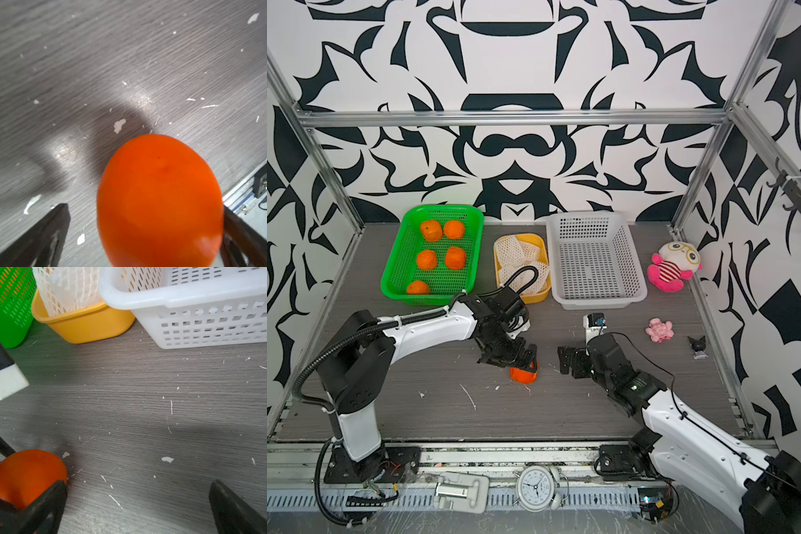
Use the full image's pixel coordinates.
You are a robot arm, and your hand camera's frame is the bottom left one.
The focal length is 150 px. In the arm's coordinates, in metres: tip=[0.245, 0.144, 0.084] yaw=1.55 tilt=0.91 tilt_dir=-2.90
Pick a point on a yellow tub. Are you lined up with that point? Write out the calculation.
Yellow tub: pixel (84, 325)
Going straight down, the gripper lands at: (162, 480)
Gap right in the image ≈ -0.093 m
Gap up in the image ≈ 0.187 m
Image right, in the arm's axes = (cos(yaw), sin(yaw)) = (cos(1.55), sin(1.55)) = (0.021, 1.000)
Image up, in the arm's axes = (-sin(yaw), cos(yaw)) = (-1.000, 0.021)
Move = gap right × image right + gap up × image up = -0.093 × (0.021, 1.000) + 0.187 × (-1.000, 0.021) = (-0.189, -0.089) m
Goal = tip + move = (0.245, 0.144) + (-0.189, -0.089) = (0.056, 0.055) m
Distance to move = √((-0.189)² + (-0.089)²) = 0.209 m
Lined up (within 0.02 m)? 0.209 ≥ 0.02, so no
